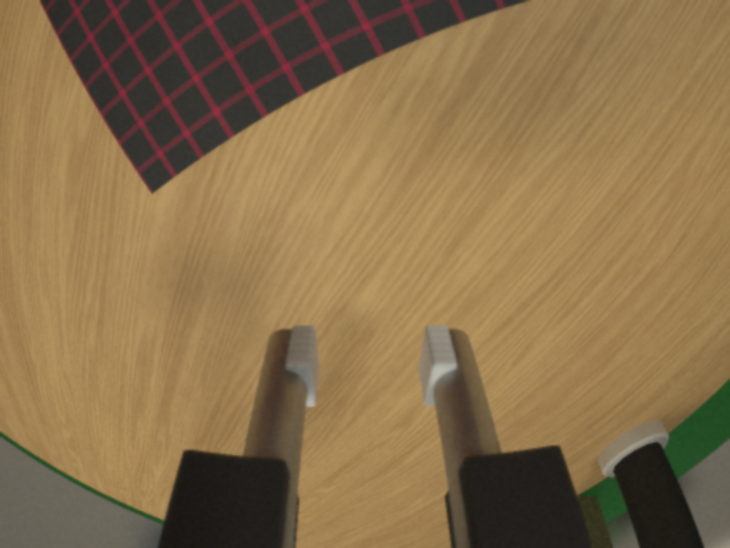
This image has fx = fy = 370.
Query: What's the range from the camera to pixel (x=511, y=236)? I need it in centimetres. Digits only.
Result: 18.5
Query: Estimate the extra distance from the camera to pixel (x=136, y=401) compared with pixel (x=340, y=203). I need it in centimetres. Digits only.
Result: 10.0
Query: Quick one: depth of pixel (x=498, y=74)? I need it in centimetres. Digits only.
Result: 14.1
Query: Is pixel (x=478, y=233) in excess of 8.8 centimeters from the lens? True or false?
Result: true
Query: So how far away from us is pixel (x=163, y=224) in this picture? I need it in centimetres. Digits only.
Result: 18.3
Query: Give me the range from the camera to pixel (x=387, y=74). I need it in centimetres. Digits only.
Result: 14.3
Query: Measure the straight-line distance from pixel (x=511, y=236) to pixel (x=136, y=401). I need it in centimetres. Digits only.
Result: 32.7
